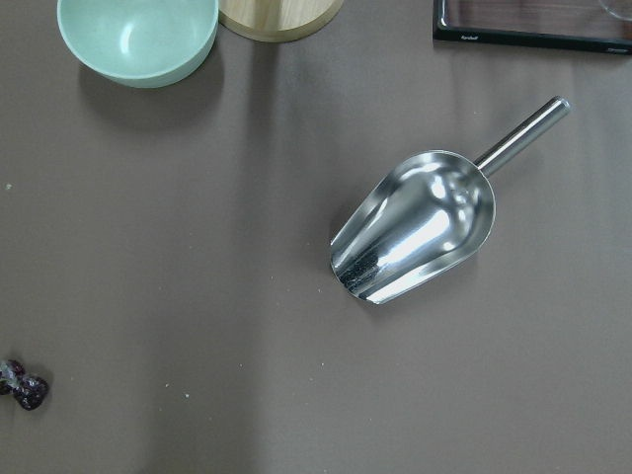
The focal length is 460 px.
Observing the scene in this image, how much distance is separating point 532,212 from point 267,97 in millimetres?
271

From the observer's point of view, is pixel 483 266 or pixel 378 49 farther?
pixel 378 49

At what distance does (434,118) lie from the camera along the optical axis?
436 mm

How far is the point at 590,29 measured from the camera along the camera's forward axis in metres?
0.44

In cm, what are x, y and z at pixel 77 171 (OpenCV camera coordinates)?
(-21.9, -5.9, 41.6)

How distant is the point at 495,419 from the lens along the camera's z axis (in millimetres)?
391

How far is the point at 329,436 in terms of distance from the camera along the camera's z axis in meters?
0.39

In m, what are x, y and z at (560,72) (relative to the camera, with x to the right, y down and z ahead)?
(0.239, -0.160, 0.448)

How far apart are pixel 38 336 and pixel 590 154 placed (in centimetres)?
52.7

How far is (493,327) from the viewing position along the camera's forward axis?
1.328 feet

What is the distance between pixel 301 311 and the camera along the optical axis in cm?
40.2

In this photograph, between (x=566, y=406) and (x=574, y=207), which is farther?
(x=574, y=207)

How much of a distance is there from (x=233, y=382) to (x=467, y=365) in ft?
0.67

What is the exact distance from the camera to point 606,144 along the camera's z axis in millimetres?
437

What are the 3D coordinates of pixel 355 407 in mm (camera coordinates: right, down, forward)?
(33, 147, 390)

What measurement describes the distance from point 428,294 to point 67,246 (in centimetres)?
32.3

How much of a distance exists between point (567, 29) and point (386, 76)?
18.2 cm

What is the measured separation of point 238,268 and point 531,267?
26.5 centimetres

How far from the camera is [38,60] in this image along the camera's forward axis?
1.421 feet

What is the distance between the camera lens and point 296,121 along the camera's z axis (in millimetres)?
431
